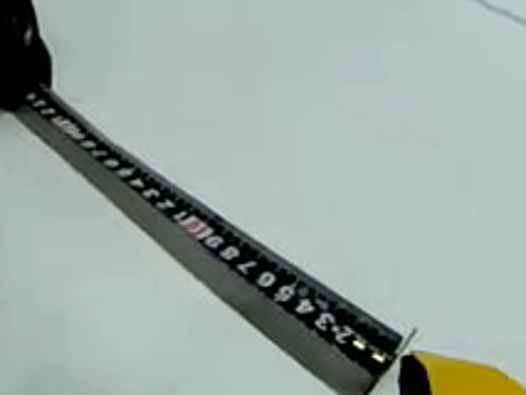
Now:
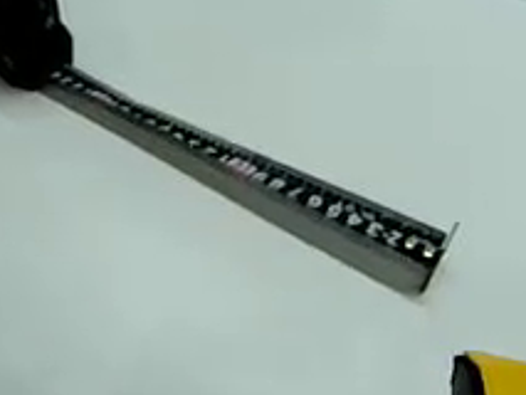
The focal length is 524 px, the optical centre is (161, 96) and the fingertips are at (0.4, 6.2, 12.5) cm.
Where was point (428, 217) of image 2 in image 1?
[385, 316]
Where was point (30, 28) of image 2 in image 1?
[6, 45]
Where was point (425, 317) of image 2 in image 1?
out of view
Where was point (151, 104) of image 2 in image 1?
[119, 142]
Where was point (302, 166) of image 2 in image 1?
[260, 236]
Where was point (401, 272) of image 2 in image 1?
[346, 374]
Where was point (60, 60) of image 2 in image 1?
[37, 80]
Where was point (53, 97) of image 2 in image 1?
[23, 121]
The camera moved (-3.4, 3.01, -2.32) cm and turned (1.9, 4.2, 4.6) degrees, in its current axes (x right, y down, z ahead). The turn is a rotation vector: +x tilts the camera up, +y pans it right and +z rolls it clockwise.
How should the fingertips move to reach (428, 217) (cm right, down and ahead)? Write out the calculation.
Match in image 1: (385, 316)
Lens distortion: too large to triangulate
Estimated depth ≈ 20.7 cm
Right of the camera ≈ 11.9 cm
Down from the camera ≈ 5.4 cm
From the fingertips = (right, down, depth) - fingertips = (11.9, 5.4, 20.7) - (0.4, 6.2, 12.5) = (11.5, -0.8, 8.2) cm
If I closed now, would that point be between the fingertips? no
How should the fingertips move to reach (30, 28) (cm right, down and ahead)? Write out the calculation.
Match in image 1: (6, 45)
Lens distortion: small
Without the rotation = (6, 45) rotated by (-1.9, -4.2, -4.6) degrees = (-39, 76)
Disparity in x = -39 - 30 = -69 px
Pixels from centre = -39 - 161 = -200 px
Depth = (focal length * move right - pixels from centre * move ahead) / disparity = (524 * (-3.4) - (-200) * (-2.32)) / (-69) = (-1781.6 - 464) / (-69) = -2245.6 / (-69) = 32.5 cm
Right of the camera ≈ -8.3 cm
Down from the camera ≈ -4.4 cm
From the fingertips = (right, down, depth) - fingertips = (-8.3, -4.4, 32.5) - (0.4, 6.2, 12.5) = (-8.7, -10.6, 20.0) cm
If I closed now, would that point be between the fingertips? no
